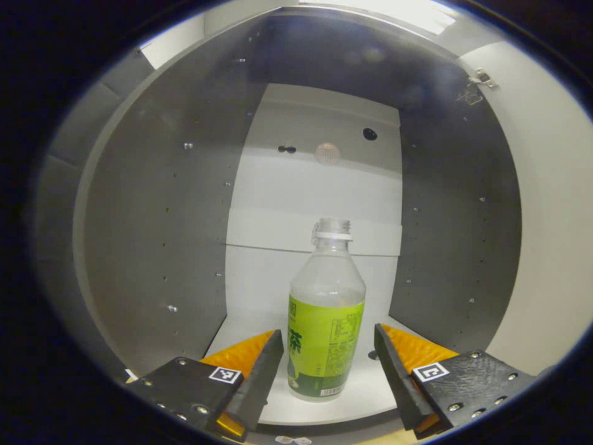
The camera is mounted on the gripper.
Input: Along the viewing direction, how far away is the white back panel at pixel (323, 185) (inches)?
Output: Around 15.1 in
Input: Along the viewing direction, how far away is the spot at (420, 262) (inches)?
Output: Around 12.3 in
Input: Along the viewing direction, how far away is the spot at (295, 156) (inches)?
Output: Around 15.1 in
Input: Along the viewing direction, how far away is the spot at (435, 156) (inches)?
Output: Around 11.4 in
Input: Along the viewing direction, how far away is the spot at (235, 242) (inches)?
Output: Around 14.0 in
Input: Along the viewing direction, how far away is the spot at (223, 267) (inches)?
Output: Around 13.4 in
